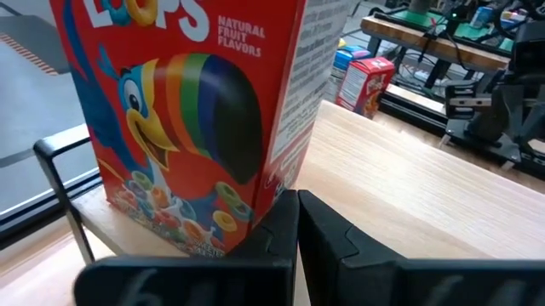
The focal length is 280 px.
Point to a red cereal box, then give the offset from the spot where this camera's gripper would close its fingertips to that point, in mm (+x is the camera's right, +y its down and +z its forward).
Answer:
(183,111), offset (-37, -32, -29)

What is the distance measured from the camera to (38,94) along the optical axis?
176.9 cm

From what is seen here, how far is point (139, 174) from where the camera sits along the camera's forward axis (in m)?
0.107

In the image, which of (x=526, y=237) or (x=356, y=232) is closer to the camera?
(x=356, y=232)

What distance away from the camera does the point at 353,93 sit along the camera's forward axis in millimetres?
505

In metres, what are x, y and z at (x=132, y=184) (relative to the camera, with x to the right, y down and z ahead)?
(-0.058, 0.012, 0.112)

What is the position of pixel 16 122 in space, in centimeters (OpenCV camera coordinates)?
(-145.1, -18.6, 153.4)

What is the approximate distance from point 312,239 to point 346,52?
0.485 meters

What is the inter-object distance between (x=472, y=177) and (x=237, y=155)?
19.7 centimetres

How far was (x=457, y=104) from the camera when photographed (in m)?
0.399

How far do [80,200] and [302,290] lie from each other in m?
0.109

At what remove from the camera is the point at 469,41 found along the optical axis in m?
1.366

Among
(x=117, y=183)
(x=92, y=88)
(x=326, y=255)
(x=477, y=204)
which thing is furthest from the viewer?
(x=477, y=204)

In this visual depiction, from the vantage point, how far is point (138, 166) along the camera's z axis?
10.4 cm

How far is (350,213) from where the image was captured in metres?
0.151

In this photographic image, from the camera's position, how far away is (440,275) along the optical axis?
3.5 cm

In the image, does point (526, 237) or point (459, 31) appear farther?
point (459, 31)

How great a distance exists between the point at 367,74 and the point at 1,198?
152.8 centimetres
